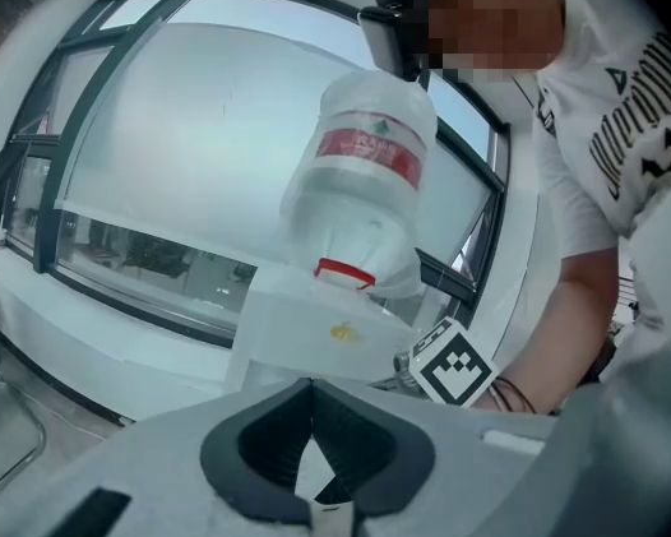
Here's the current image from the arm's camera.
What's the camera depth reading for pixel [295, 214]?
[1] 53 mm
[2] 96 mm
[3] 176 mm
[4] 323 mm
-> 4
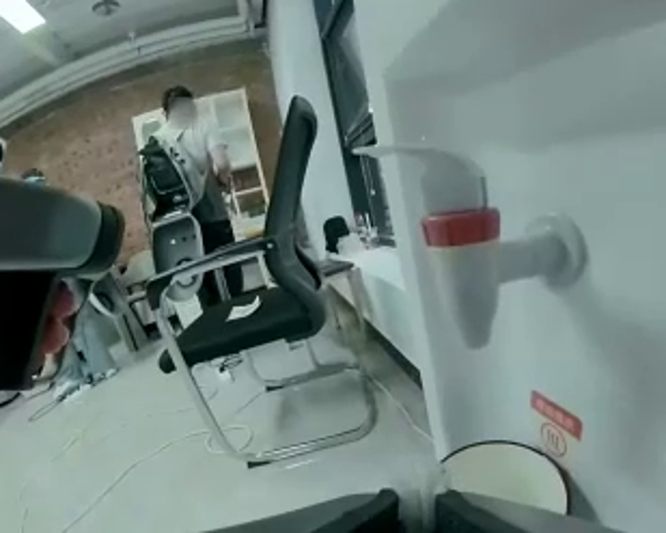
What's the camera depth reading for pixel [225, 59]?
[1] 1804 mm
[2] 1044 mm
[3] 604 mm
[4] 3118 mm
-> 4
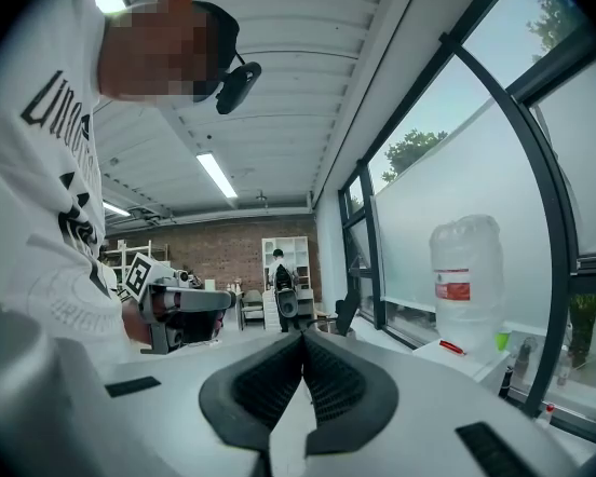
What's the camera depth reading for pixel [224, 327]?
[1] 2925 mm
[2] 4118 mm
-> 1
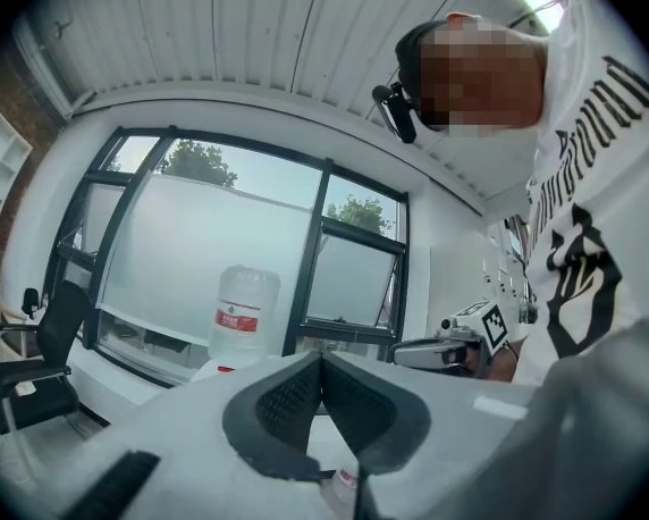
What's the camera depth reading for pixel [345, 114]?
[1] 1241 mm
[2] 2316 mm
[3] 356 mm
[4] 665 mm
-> 1
